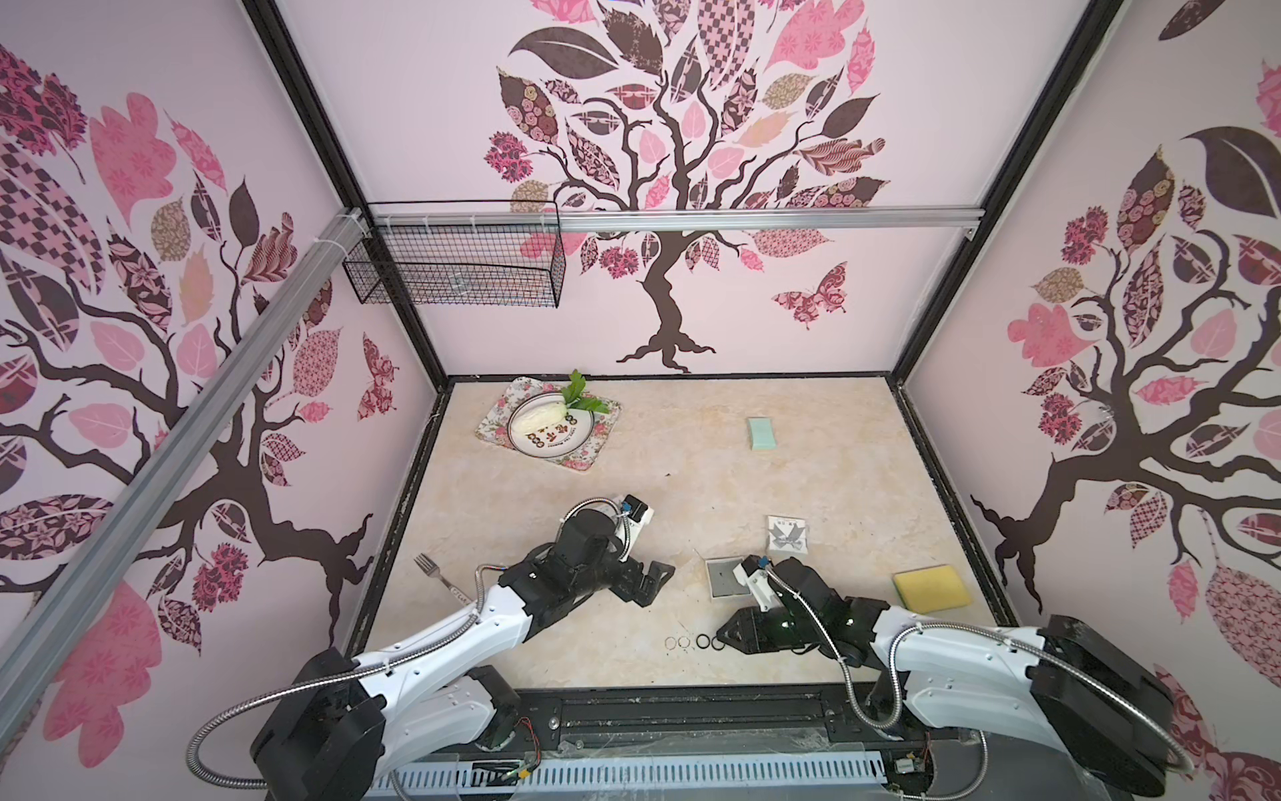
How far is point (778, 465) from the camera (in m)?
1.07
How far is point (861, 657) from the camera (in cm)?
61.8
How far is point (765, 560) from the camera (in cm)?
79.8
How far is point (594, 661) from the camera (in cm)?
81.2
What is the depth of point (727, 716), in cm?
76.7
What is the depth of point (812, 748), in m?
0.73
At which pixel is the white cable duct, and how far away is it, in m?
(688, 772), 0.713 m
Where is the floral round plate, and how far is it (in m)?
(542, 425), 1.096 m
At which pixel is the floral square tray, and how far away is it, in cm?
(533, 417), 108.2 cm
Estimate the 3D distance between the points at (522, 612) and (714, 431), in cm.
67.5
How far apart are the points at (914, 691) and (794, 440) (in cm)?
57.4
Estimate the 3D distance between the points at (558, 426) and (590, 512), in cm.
48.3
